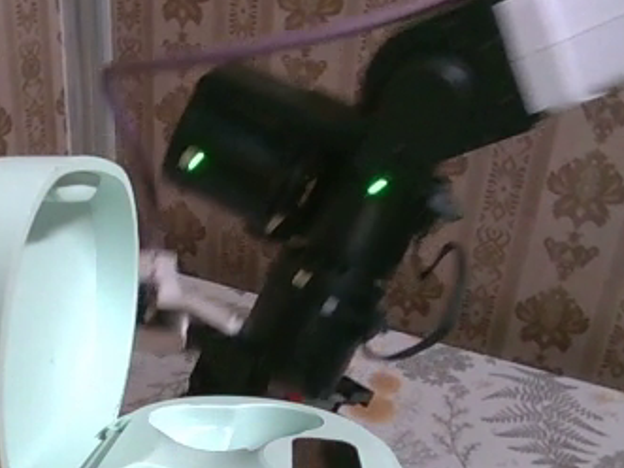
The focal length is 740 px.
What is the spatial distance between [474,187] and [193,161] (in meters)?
0.437

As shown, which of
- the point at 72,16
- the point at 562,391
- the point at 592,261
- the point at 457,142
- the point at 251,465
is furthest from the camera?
the point at 72,16

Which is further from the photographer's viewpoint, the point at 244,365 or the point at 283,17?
the point at 283,17

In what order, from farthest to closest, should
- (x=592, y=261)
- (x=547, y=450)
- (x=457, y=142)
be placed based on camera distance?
(x=592, y=261) → (x=547, y=450) → (x=457, y=142)

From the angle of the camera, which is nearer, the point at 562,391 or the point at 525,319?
the point at 562,391

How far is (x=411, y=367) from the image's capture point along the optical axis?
68.9cm

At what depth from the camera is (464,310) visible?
783mm

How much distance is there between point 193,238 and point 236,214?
53.2 cm

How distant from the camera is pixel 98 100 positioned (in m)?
0.840

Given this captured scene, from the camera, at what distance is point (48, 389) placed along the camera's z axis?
0.090 m

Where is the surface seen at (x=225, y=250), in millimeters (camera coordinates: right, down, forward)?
(-104, 19, 869)

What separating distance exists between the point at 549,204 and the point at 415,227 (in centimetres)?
40.2

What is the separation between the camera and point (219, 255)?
2.868 feet

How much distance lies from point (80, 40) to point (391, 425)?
1.755 ft

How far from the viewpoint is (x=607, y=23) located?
30.1cm

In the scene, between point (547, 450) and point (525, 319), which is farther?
point (525, 319)

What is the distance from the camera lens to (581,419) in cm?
63.7

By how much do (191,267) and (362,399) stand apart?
53.4 cm

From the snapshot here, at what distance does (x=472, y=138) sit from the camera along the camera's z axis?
31.8 cm

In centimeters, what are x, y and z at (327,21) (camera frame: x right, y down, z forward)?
(1.2, -20.3, 73.1)

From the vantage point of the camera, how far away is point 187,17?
2.569ft

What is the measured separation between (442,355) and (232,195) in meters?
0.416

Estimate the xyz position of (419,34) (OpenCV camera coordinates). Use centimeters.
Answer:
(4.2, -8.0, 31.0)
